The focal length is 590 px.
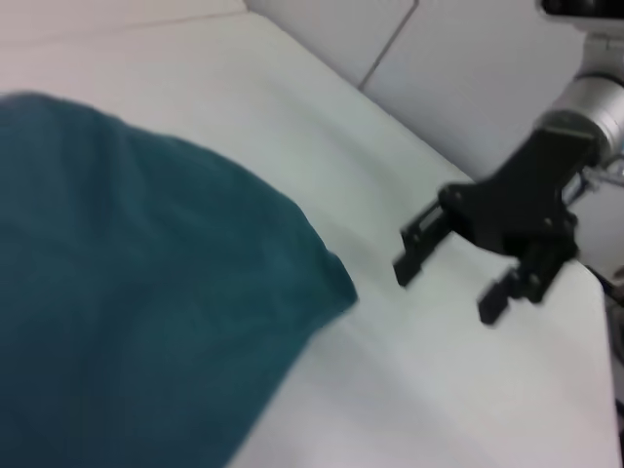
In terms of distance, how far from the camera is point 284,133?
610mm

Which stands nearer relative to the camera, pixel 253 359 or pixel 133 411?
pixel 133 411

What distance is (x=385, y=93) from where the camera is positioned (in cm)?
82.2

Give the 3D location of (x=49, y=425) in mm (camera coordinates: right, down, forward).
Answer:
(-115, 85, 270)

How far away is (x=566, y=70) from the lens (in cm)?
73.1

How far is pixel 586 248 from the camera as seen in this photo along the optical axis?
814 millimetres

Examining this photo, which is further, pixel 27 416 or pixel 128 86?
pixel 128 86

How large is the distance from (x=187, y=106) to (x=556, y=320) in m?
0.431

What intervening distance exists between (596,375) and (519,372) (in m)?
0.123

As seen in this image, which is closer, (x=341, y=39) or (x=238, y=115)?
(x=238, y=115)

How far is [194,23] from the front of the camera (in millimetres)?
684

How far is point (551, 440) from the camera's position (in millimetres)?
467

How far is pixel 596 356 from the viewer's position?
24.14 inches

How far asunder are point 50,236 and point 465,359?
326mm

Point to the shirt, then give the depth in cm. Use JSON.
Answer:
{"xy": [127, 302], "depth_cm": 34.4}

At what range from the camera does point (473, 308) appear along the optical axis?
552mm

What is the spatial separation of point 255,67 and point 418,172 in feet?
0.755

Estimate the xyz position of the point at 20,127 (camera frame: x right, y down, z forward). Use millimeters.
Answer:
(-190, -74, 400)
